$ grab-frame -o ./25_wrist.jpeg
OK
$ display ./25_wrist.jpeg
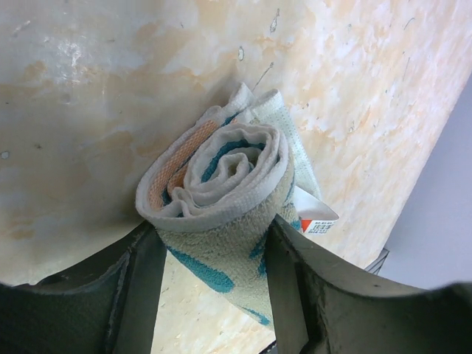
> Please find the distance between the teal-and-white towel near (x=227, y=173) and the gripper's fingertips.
Around 3.3 centimeters.
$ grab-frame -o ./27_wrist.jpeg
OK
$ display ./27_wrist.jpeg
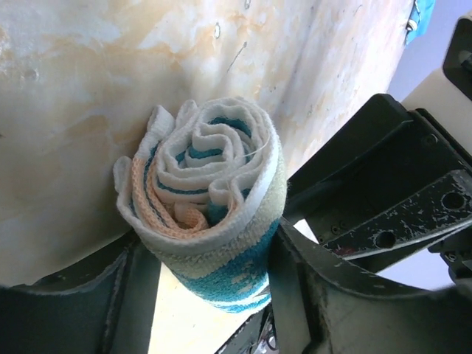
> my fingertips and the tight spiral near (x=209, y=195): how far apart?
Around 5.1 centimeters.
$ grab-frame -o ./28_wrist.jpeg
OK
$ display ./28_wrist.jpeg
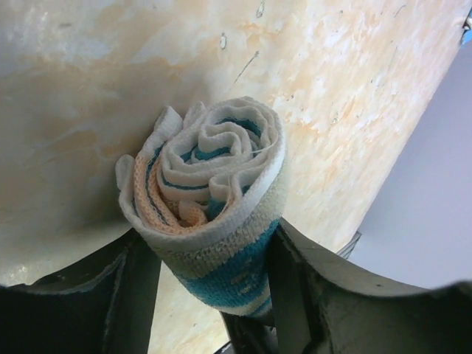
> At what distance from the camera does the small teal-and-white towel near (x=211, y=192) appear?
Around 10.1 centimeters.
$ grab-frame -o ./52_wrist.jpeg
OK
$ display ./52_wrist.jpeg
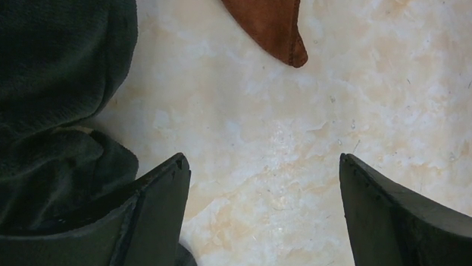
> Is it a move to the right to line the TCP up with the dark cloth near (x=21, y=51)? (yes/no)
No.
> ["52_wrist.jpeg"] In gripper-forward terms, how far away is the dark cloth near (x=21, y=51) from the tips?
Around 3.3 centimeters.
